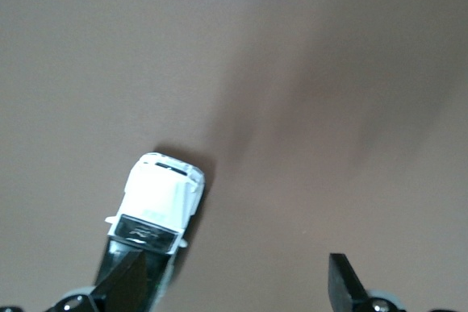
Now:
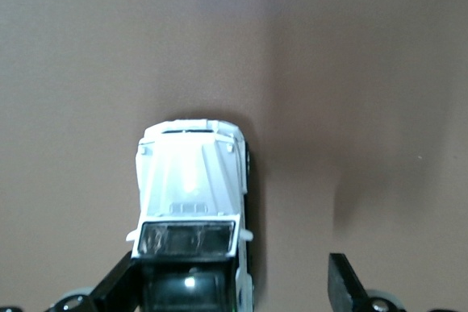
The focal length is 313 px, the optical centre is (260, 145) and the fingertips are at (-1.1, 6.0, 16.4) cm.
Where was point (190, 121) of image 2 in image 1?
[174, 161]
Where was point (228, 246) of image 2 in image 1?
[169, 247]
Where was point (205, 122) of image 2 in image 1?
[183, 166]
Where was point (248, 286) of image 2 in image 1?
[169, 272]
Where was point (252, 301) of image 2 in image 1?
[168, 282]
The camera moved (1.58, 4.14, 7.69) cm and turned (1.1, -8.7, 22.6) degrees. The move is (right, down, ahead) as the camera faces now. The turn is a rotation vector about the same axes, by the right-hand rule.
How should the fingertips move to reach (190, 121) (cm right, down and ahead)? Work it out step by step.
In image 1: (174, 161)
Lens distortion: small
Corrected for the turn = (174, 161) rotated by (-1.1, 8.7, -22.6) degrees = (236, 188)
Parallax in y = 188 - 121 = 67 px
Pixels from centre = 188 - 145 = 43 px
Depth = (focal length * move down - pixels from centre * move ahead) / parallax = (313 * 4.14 - 43 * 7.69) / 67 = (1295.82 - 330.67) / 67 = 965.15 / 67 = 14.4 cm
Right of the camera = (x - centre x) * depth / focal length = (190 - 260) * 14.4 / 313 = -3.2 cm
Down from the camera = (y - centre y) * depth / focal length = (121 - 145) * 14.4 / 313 = -1.1 cm
Offset = (right, down, depth) - fingertips = (-3.2, -1.1, 14.4) - (-1.1, 6.0, 16.4) = (-2.1, -7.1, -2.0) cm
If I closed now, would that point be between the fingertips? no
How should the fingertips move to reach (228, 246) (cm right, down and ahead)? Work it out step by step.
In image 1: (169, 247)
Lens distortion: small
Corrected for the turn = (169, 247) rotated by (-1.1, 8.7, -22.6) degrees = (263, 269)
Parallax in x = 263 - 228 = 35 px
Pixels from centre = 263 - 260 = 3 px
Depth = (focal length * move right - pixels from centre * move ahead) / parallax = (313 * 1.58 - 3 * 7.69) / 35 = (494.54 - 23.07) / 35 = 471.47 / 35 = 13.5 cm
Right of the camera = (x - centre x) * depth / focal length = (228 - 260) * 13.5 / 313 = -1.4 cm
Down from the camera = (y - centre y) * depth / focal length = (246 - 145) * 13.5 / 313 = 4.4 cm
Offset = (right, down, depth) - fingertips = (-1.4, 4.4, 13.5) - (-1.1, 6.0, 16.4) = (-0.3, -1.6, -2.9) cm
If I closed now, would that point be between the fingertips? no
